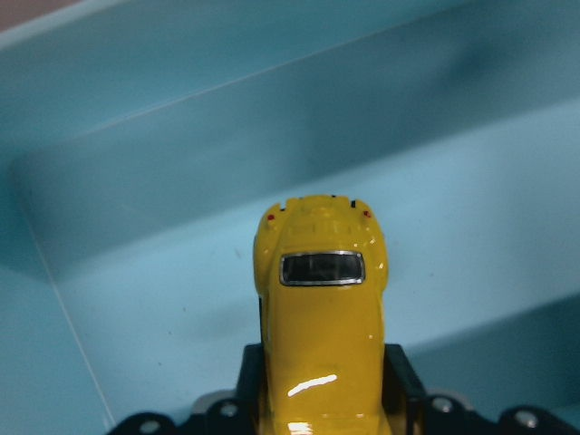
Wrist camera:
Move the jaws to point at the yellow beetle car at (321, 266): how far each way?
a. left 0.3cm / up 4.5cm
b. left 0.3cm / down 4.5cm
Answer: a
